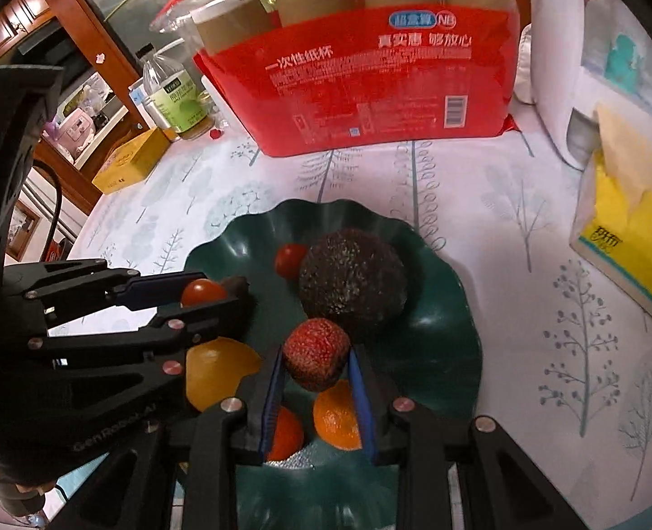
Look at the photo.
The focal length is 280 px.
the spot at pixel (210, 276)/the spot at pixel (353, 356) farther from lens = The spot at pixel (210, 276).
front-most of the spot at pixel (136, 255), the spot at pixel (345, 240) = The spot at pixel (345, 240).
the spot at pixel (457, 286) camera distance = 5.7 in.
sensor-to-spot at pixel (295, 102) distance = 8.4 in.
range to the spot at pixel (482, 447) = 2.0 in.
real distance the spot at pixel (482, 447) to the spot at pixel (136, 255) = 14.7 in.
